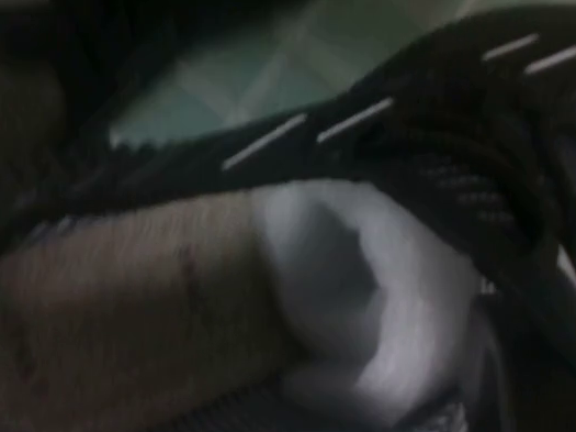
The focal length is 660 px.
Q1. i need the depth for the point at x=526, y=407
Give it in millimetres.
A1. That's 76mm.

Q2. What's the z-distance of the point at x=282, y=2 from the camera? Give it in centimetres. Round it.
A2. Approximately 27cm.

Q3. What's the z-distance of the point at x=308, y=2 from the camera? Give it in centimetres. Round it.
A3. Roughly 27cm.

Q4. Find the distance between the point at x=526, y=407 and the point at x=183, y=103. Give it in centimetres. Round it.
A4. Roughly 22cm in a straight line.

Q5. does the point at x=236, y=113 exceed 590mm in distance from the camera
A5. No

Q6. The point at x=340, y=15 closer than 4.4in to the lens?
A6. No

